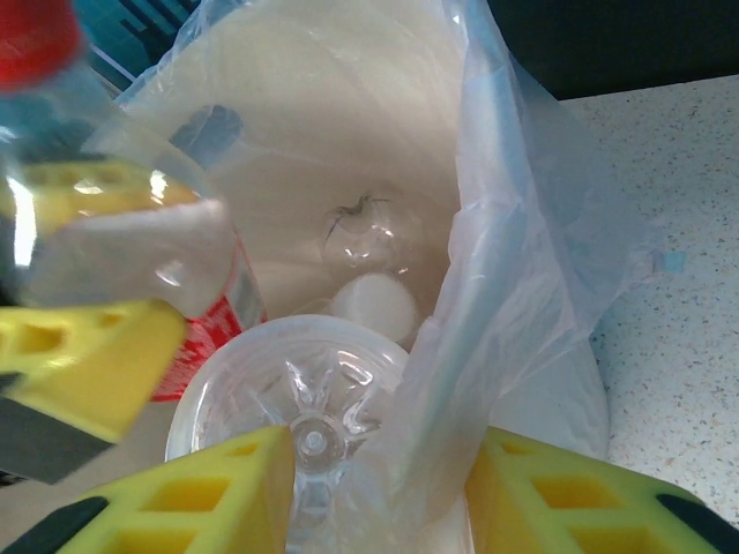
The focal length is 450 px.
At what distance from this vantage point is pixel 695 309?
321 mm

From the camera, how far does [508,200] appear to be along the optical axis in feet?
0.261

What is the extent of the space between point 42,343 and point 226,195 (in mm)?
191

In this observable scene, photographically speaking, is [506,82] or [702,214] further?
[702,214]

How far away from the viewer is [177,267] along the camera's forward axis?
13.6 cm

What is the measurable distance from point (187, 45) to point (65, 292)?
6.20 inches

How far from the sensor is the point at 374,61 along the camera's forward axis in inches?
8.24

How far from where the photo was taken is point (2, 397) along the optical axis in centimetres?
9.9

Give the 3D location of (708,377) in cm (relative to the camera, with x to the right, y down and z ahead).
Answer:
(22.7, 6.5, 30.1)

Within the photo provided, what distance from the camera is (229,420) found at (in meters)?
0.118

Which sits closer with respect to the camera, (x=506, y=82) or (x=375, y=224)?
(x=506, y=82)

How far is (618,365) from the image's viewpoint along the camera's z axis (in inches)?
13.14

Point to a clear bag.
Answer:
(543, 231)

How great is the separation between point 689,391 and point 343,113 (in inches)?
11.45

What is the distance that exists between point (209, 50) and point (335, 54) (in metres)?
0.065

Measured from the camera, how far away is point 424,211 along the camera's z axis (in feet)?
0.905

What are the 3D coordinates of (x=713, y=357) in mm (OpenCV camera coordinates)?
(232, 51, 304)

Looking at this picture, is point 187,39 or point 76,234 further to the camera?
point 187,39
